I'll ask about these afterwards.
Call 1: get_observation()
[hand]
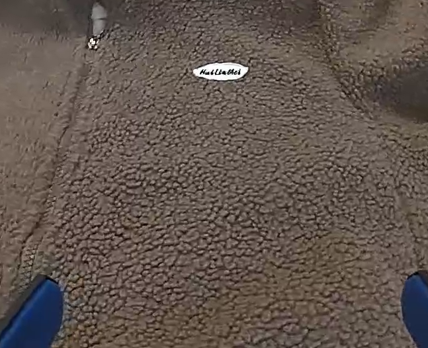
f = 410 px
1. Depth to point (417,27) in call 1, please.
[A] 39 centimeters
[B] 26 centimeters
[B] 26 centimeters
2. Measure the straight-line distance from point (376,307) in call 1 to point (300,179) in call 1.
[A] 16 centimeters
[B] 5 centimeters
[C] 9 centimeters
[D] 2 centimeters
[C] 9 centimeters
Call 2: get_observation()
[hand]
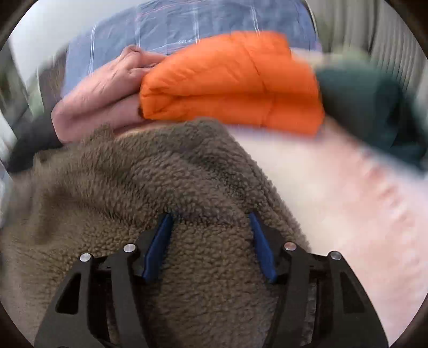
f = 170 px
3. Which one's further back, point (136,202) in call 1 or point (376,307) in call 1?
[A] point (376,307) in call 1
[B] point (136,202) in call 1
[B] point (136,202) in call 1
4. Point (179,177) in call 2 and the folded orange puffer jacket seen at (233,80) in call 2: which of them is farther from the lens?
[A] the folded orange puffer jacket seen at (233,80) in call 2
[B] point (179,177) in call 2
[A] the folded orange puffer jacket seen at (233,80) in call 2
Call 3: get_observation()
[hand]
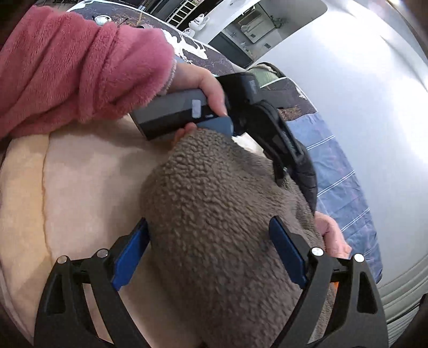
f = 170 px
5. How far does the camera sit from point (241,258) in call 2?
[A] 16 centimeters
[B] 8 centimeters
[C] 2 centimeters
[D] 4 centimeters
[B] 8 centimeters
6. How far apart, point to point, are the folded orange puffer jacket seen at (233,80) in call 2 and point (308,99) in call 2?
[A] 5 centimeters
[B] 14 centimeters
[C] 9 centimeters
[C] 9 centimeters
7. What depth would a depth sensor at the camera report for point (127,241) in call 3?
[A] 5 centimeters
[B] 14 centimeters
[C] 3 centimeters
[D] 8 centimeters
[D] 8 centimeters
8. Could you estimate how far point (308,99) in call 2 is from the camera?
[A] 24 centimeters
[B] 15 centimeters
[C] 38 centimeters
[B] 15 centimeters
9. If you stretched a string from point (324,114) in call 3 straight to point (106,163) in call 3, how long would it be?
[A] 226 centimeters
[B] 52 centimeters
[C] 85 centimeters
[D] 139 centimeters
[D] 139 centimeters
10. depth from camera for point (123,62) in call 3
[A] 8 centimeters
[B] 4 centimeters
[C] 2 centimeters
[A] 8 centimeters
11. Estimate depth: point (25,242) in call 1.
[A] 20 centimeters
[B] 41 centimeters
[A] 20 centimeters
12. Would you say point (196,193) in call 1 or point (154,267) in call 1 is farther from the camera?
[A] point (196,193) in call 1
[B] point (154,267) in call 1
[A] point (196,193) in call 1
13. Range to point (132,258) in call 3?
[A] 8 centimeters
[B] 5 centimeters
[A] 8 centimeters
